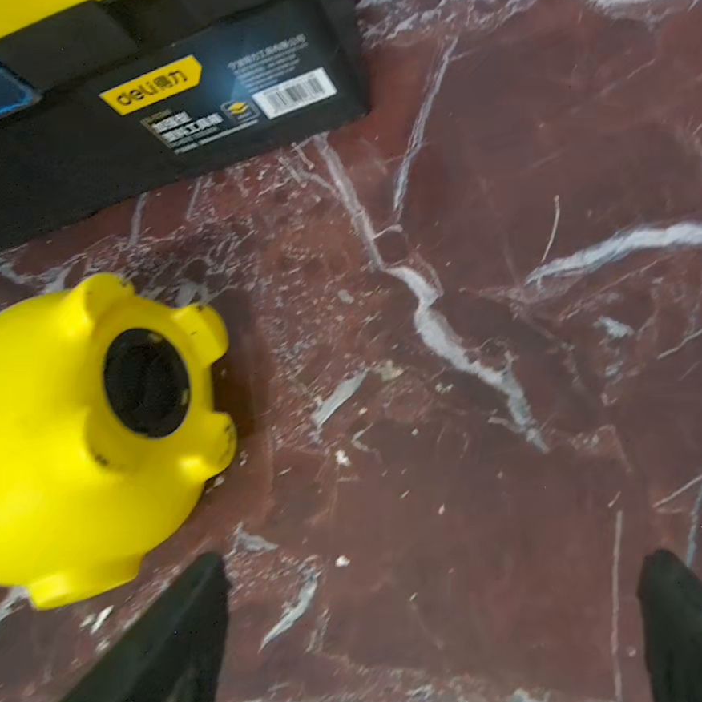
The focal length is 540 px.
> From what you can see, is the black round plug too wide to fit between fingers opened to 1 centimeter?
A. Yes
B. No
A
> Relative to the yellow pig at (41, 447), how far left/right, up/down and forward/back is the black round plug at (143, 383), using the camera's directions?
Right: 1.7 centimeters / up: 1.4 centimeters / forward: 3.6 centimeters.
